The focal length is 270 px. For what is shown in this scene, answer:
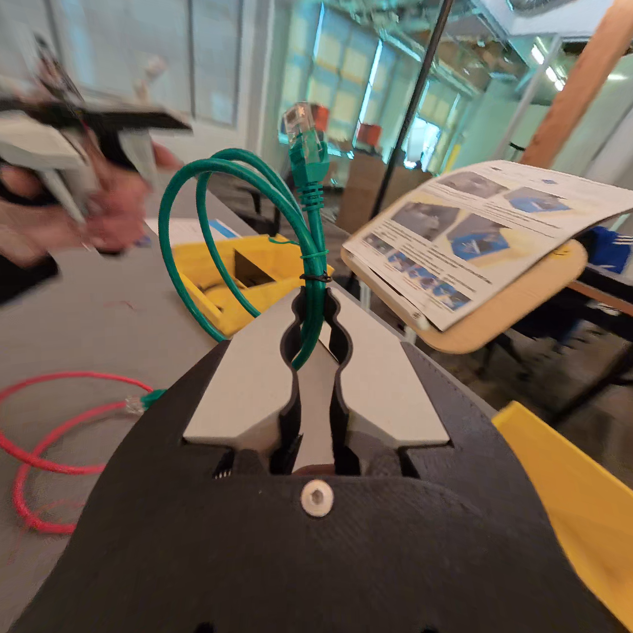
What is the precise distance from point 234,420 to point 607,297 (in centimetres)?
161.3

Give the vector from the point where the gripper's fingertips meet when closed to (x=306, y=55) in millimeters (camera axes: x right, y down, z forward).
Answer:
(-165, -4390, 4336)

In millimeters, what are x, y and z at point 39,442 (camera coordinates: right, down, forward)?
(-315, 143, 302)

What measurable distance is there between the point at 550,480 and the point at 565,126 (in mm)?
2559

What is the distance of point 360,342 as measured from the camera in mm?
95

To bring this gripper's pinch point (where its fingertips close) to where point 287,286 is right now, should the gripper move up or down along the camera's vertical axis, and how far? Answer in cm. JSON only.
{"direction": "up", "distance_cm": 4.7}

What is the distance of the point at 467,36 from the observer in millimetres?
3345

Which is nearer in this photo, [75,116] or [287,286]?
[75,116]

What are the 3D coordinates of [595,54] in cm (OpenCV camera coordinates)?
(177.4, -166.7, 169.0)

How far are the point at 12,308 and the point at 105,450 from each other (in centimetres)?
34.2

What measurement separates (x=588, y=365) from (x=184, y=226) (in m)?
3.231

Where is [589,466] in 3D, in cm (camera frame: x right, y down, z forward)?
(34.7, 19.0, 33.8)

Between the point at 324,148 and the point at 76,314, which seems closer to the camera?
the point at 324,148

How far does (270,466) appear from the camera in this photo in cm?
33.6

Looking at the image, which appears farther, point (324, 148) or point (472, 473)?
point (324, 148)

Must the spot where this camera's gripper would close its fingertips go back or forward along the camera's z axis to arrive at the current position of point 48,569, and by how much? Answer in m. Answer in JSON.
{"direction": "forward", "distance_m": 0.077}

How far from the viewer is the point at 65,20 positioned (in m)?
3.129

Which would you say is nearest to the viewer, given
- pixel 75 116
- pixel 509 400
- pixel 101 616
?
pixel 101 616

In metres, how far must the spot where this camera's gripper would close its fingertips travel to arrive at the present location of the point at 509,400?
2.019

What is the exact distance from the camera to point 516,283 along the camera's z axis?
36.2 centimetres

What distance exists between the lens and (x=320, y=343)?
0.559 m

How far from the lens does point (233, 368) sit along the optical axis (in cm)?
8.3

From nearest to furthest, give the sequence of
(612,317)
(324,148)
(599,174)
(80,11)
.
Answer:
(324,148) < (612,317) < (599,174) < (80,11)

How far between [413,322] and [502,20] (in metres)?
4.267

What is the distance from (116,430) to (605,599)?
0.612m

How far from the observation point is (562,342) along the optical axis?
1797 mm

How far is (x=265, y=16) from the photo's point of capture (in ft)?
12.774
